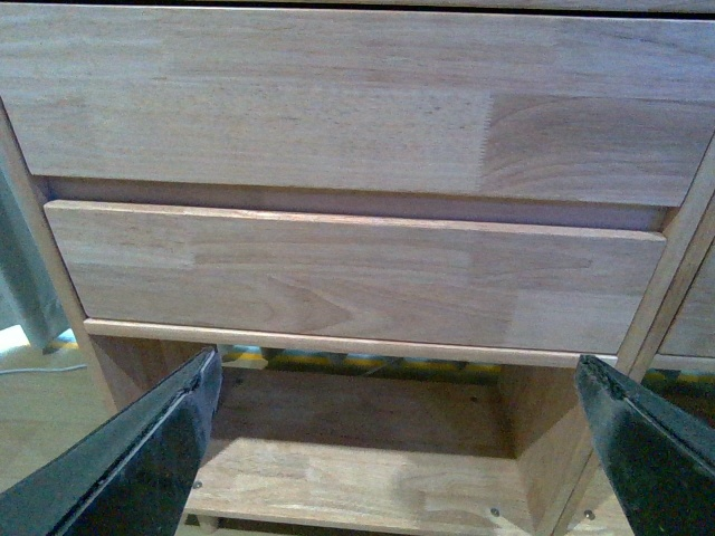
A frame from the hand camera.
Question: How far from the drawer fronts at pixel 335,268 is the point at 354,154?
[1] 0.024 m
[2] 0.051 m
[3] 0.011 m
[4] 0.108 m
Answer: [4]

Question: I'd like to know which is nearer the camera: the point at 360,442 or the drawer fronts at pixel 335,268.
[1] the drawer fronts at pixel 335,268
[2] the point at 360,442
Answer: [1]

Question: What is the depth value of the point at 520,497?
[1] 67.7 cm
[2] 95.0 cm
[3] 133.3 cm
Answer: [1]

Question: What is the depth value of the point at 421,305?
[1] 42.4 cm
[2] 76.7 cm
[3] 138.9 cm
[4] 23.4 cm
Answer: [1]

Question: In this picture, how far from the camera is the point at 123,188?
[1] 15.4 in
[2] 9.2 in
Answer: [1]

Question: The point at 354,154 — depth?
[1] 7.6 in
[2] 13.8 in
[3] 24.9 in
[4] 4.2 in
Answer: [2]

